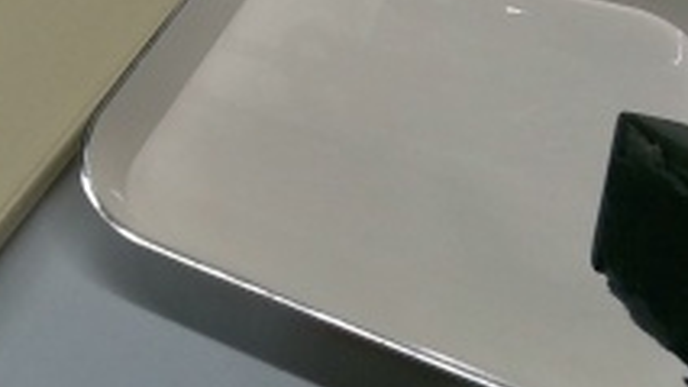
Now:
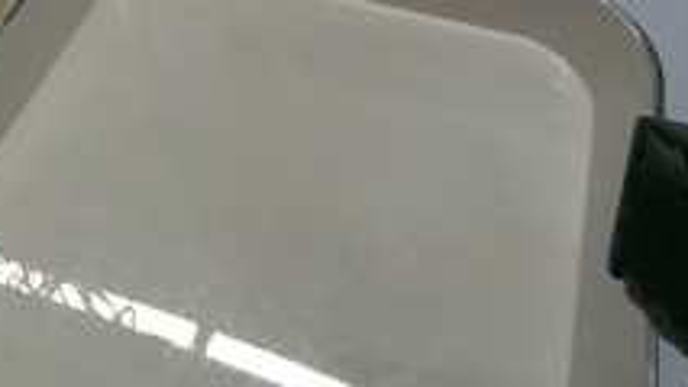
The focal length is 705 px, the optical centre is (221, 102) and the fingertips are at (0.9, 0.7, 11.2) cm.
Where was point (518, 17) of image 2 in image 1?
out of view
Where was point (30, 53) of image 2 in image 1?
[213, 13]
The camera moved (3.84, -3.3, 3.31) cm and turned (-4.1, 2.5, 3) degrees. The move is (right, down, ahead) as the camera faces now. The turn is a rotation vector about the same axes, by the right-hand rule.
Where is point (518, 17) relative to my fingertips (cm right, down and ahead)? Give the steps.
Match in image 1: out of view, so can't triangulate
Depth by eye ≈ 18.4 cm
Right of the camera = (x − centre x) × depth / focal length = (518 − 221) × 18.4 / 705 = 7.8 cm
Down from the camera = (y − centre y) × depth / focal length = (17 − 102) × 18.4 / 705 = -2.2 cm
Offset = (right, down, depth) − fingertips = (7.8, -2.2, 18.4) − (0.9, 0.7, 11.2) = (6.9, -2.9, 7.2) cm
Between the fingers? no
